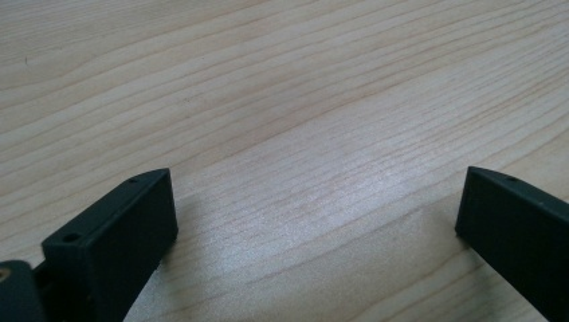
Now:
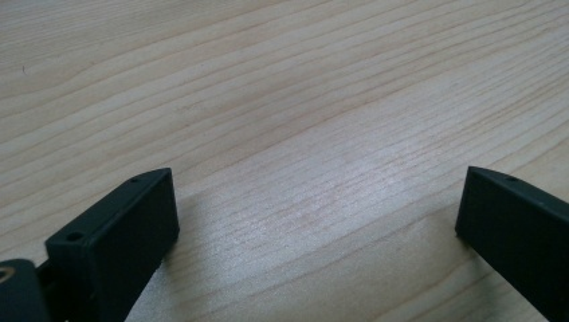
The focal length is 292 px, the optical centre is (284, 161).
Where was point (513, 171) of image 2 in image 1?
[509, 164]
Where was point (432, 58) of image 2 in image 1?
[431, 53]
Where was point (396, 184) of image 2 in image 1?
[393, 176]
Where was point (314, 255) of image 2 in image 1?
[311, 244]
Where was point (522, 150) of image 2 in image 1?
[518, 144]
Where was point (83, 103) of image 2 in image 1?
[85, 95]
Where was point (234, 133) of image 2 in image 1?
[233, 125]
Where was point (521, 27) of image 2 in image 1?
[519, 23]
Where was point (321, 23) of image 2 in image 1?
[321, 18]
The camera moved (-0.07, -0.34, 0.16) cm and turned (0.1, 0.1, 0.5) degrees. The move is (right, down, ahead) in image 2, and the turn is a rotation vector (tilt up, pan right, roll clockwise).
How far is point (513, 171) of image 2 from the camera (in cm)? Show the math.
In image 1: (509, 164)
Lens distortion: small
Corrected for the turn = (509, 164) rotated by (-0.1, -0.1, -0.5) degrees = (508, 163)
Shift in y = 163 − 171 = -8 px, too small to triangulate
Depth by eye ≈ 11.8 cm
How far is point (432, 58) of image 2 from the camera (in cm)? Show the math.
In image 1: (431, 53)
Lens distortion: small
Corrected for the turn = (431, 53) rotated by (-0.1, -0.1, -0.5) degrees = (429, 52)
Shift in y = 52 − 58 = -6 px, too small to triangulate
Depth by eye ≈ 14.5 cm
